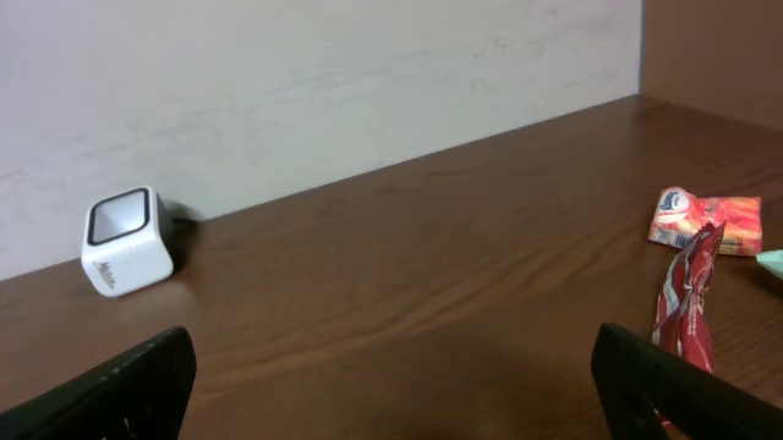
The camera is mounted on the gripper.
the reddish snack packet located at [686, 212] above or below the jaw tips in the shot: above
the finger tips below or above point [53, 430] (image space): above
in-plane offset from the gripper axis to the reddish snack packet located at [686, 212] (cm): 24.0 right, then 5.6 down
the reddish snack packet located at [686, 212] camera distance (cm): 31.8
